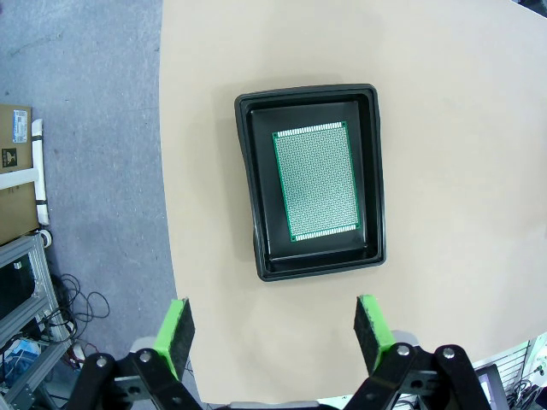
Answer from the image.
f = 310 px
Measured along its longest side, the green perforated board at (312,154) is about 12 centimetres.
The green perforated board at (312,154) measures 8 centimetres across.
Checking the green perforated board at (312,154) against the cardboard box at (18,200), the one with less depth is the green perforated board.
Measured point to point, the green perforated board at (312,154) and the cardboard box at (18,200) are 137 centimetres apart.
